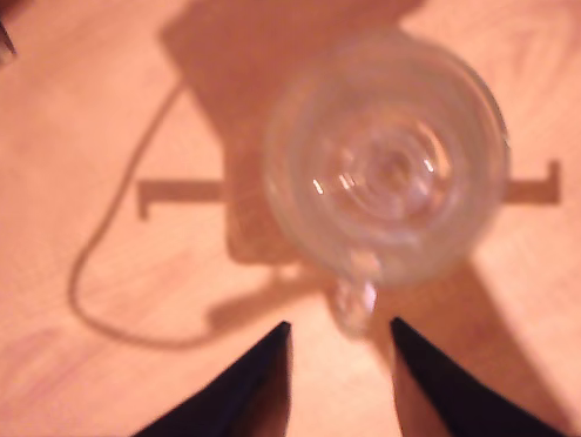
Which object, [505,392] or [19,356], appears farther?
[19,356]

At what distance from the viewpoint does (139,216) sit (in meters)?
0.275

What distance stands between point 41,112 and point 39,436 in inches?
6.73

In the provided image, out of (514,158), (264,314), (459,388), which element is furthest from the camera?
(264,314)

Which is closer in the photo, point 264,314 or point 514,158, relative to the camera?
point 514,158

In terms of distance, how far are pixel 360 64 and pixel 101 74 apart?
0.131 meters

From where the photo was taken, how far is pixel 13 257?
0.291 meters

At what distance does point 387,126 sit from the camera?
0.246m

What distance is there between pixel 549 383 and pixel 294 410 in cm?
12.1

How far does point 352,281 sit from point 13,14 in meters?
0.221

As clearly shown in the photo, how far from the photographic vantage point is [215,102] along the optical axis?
0.263 metres

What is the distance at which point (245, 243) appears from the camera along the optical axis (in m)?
0.263

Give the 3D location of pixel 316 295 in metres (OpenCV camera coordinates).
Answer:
(0.013, 0.037, 0.256)

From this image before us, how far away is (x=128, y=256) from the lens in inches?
10.89

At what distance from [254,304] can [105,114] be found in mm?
122

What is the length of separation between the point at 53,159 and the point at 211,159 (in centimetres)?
8.5

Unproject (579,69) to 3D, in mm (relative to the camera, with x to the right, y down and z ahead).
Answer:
(126, -65, 226)

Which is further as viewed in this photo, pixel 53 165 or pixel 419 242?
pixel 53 165

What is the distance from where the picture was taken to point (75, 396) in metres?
0.286

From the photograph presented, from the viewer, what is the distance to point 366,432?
0.254 metres

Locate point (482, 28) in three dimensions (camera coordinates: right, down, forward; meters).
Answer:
(0.086, -0.085, 0.235)

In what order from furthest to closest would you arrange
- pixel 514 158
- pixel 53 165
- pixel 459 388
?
pixel 53 165, pixel 514 158, pixel 459 388

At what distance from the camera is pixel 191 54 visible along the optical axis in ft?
0.870
